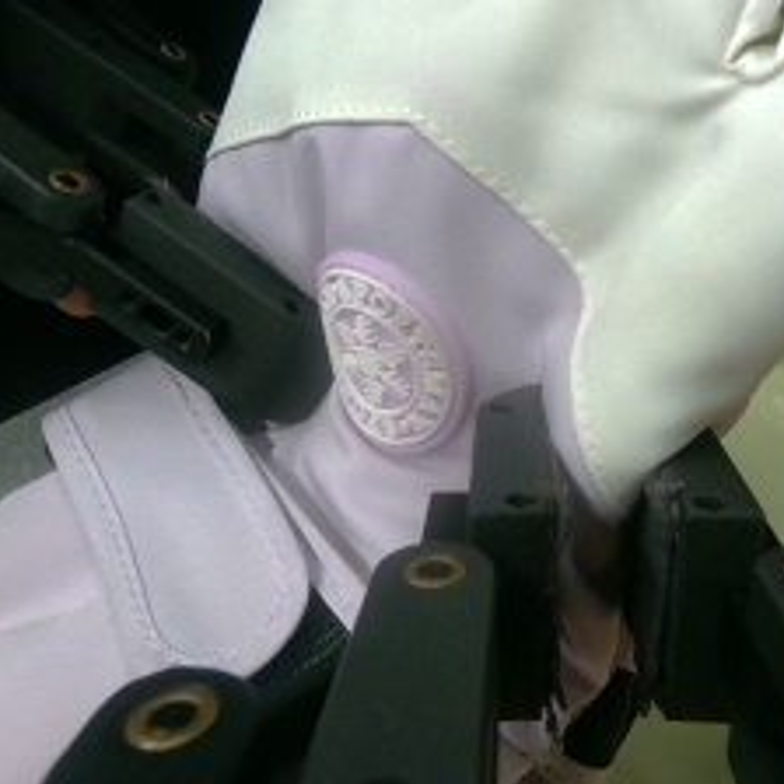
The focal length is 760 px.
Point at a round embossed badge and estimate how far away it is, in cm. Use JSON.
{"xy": [390, 348], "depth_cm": 9.9}
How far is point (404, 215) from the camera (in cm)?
9.2
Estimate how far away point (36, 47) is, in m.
0.14
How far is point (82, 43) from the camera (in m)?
0.14
